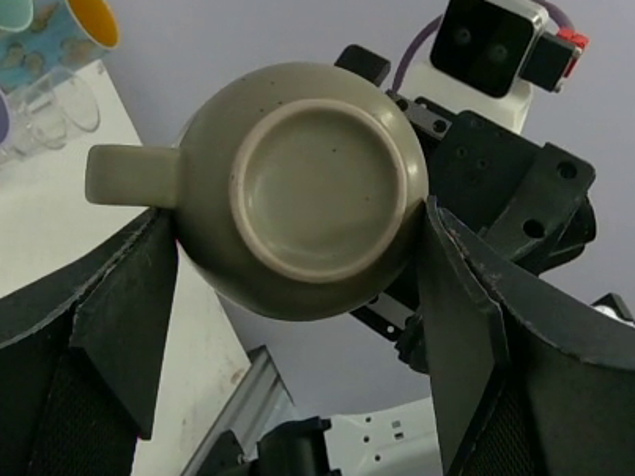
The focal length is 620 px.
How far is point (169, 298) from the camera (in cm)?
13.2
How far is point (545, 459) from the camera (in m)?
0.060
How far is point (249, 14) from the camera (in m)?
0.856
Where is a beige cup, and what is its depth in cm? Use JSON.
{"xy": [292, 183], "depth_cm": 13.3}
